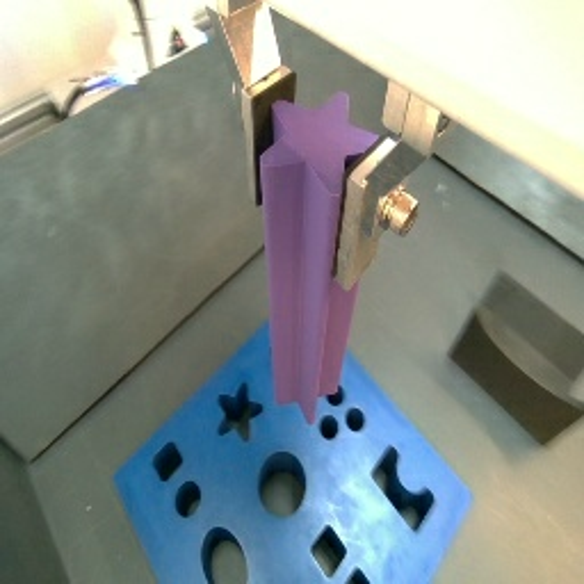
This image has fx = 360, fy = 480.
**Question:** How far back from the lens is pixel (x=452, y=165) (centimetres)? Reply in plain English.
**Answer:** The estimated depth of pixel (x=452, y=165) from the camera is 58.3 cm.

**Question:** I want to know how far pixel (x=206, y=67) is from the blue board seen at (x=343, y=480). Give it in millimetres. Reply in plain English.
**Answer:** The blue board seen at (x=343, y=480) lies at a distance from pixel (x=206, y=67) of about 383 mm.

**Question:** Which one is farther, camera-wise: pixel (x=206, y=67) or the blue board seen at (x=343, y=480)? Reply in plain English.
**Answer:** Given pixel (x=206, y=67) and the blue board seen at (x=343, y=480), the farther one from the lens is pixel (x=206, y=67).

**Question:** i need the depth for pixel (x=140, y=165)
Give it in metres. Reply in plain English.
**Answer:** From where the picture was taken, pixel (x=140, y=165) is about 0.404 m away.

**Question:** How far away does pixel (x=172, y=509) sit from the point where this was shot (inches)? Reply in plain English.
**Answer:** From where the picture was taken, pixel (x=172, y=509) is about 12.0 in away.

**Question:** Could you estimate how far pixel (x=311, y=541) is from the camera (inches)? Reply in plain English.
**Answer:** In this image, the depth of pixel (x=311, y=541) is roughly 11.6 in.

